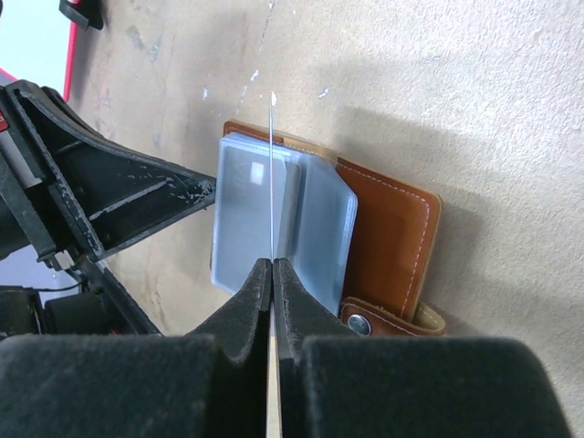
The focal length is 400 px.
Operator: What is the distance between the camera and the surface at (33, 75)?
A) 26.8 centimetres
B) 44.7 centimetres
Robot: B
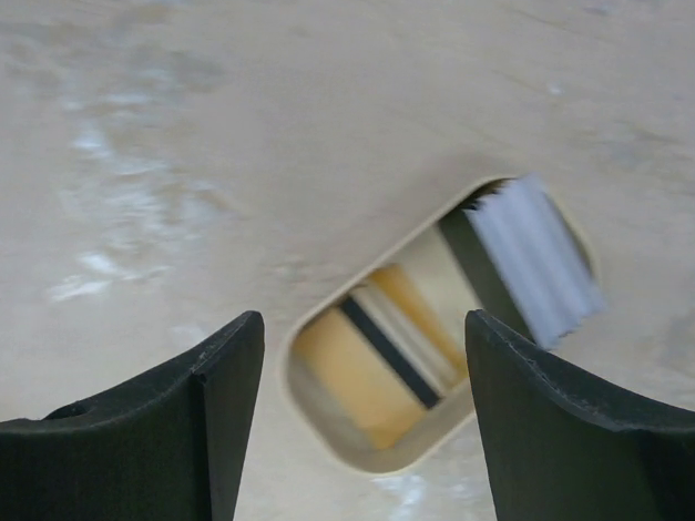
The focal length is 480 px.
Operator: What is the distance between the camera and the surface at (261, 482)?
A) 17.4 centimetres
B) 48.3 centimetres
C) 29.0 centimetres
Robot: C
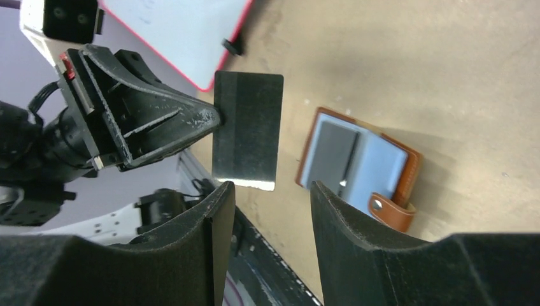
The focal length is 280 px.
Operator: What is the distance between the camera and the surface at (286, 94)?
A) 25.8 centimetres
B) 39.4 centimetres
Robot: B
